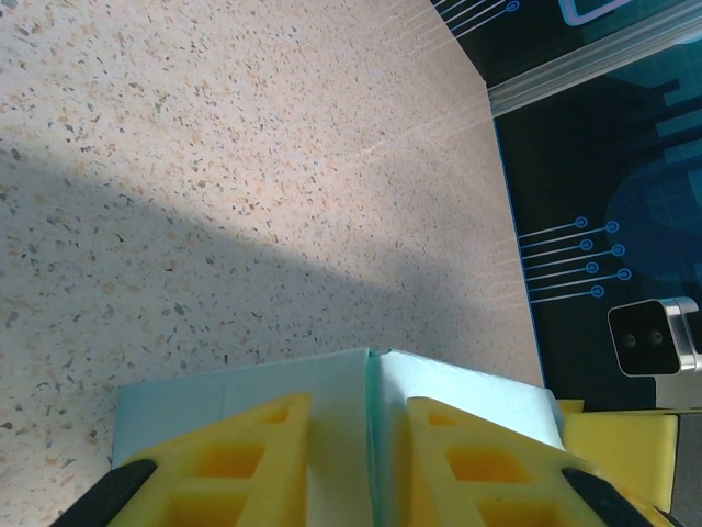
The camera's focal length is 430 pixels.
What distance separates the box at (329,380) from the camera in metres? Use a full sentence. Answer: From the viewpoint of this photo, the box at (329,380) is 0.090 meters away.
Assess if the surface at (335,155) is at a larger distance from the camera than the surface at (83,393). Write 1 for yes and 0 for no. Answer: 1
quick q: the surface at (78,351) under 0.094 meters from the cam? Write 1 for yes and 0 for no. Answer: 0
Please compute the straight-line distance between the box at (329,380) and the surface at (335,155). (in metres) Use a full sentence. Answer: The Euclidean distance from the box at (329,380) to the surface at (335,155) measures 0.219 meters.
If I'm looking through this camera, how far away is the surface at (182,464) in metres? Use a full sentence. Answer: The surface at (182,464) lies at roughly 0.064 meters from the camera.
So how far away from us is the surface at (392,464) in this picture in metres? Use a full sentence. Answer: The distance from the camera to the surface at (392,464) is 0.080 meters.
